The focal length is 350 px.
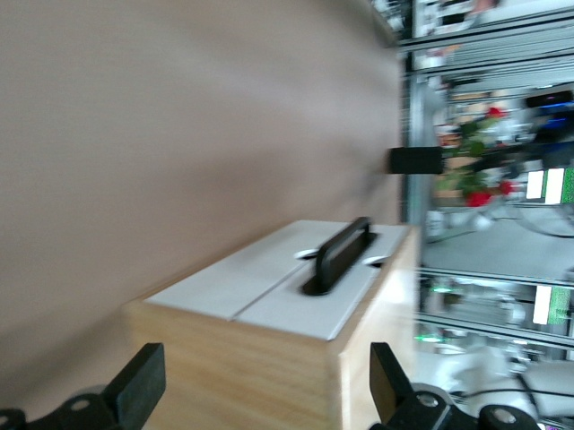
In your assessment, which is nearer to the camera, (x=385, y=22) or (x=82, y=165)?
(x=82, y=165)

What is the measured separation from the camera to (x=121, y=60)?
30.3cm

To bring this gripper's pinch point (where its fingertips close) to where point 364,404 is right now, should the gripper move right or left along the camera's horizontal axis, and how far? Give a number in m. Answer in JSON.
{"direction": "right", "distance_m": 0.071}

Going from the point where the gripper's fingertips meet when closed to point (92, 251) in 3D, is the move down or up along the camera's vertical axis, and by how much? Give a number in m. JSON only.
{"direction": "up", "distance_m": 0.035}

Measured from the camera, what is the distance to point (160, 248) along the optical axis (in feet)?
1.161

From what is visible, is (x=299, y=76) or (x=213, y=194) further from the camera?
(x=299, y=76)

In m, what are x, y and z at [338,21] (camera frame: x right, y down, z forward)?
(0.108, -0.437, 0.765)

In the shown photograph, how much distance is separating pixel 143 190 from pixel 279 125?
0.281m

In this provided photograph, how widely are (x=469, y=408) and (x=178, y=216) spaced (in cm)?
89.2

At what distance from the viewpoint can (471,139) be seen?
3.909 feet

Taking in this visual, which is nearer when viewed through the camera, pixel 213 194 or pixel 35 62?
pixel 35 62

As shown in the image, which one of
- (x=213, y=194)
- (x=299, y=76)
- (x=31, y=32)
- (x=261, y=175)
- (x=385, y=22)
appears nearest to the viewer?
(x=31, y=32)

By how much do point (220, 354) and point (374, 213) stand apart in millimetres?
932

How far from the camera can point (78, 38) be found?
0.884 ft

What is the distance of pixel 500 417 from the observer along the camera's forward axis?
0.094 metres

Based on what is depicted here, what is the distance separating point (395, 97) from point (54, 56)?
1.285 meters

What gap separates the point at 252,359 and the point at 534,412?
93.2cm

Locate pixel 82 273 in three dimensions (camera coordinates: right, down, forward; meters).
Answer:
(-0.169, 0.045, 0.281)

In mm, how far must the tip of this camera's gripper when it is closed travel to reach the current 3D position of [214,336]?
131

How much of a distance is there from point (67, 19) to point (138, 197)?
0.149 m

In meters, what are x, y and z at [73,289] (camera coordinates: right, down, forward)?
(-0.173, 0.057, 0.276)

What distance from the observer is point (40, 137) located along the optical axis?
0.249m

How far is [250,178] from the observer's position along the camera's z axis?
489mm

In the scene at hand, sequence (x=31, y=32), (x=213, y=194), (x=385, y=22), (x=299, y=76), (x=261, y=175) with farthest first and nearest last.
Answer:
(x=385, y=22) → (x=299, y=76) → (x=261, y=175) → (x=213, y=194) → (x=31, y=32)

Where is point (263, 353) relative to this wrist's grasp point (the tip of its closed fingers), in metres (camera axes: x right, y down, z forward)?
(-0.010, 0.039, 0.096)

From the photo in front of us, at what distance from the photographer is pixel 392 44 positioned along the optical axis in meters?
1.263

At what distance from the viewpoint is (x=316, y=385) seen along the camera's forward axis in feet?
0.796
